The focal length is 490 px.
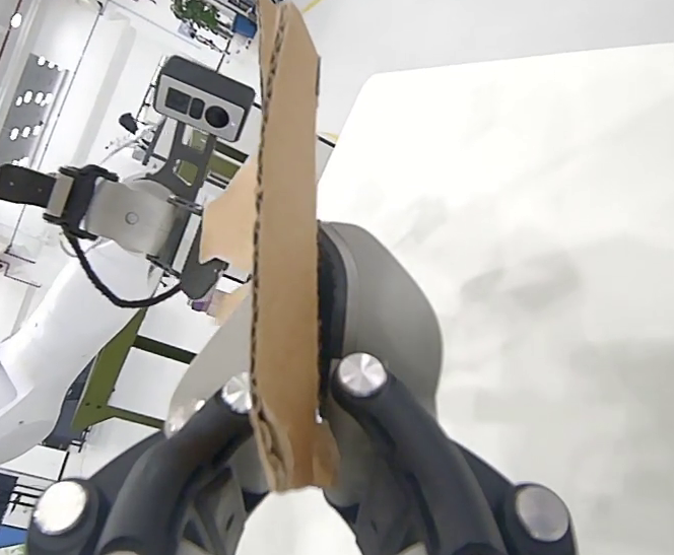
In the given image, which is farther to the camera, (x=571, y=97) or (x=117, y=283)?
(x=117, y=283)

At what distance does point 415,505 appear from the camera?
0.071 meters

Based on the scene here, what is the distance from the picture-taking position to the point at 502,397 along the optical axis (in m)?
0.286

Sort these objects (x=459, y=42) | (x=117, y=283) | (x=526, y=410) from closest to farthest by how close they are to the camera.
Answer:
(x=526, y=410) → (x=117, y=283) → (x=459, y=42)

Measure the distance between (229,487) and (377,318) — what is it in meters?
0.045

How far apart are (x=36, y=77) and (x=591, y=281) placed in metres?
6.557

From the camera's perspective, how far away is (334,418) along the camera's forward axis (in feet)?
0.293

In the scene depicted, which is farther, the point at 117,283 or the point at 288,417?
the point at 117,283

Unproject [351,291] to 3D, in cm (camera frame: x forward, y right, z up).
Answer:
(10.4, 0.3, -0.2)

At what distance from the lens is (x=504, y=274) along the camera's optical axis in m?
0.313

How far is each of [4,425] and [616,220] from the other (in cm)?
59.0

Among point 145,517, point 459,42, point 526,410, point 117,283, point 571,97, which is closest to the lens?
point 145,517

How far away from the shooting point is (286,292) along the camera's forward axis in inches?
3.41

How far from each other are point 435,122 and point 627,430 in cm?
32.6

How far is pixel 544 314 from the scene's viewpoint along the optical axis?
0.907 feet

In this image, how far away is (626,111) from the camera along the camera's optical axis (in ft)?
0.865

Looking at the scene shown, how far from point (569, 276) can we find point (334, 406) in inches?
8.75

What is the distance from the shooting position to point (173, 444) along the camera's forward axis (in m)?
0.074

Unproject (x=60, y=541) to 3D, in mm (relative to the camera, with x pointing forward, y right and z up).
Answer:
(66, -39, -37)

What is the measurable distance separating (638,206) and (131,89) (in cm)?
568.1

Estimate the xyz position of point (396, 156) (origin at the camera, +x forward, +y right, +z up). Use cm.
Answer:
(50.0, 6.0, 12.9)

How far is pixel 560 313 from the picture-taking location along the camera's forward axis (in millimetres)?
267

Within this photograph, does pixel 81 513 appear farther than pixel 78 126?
No
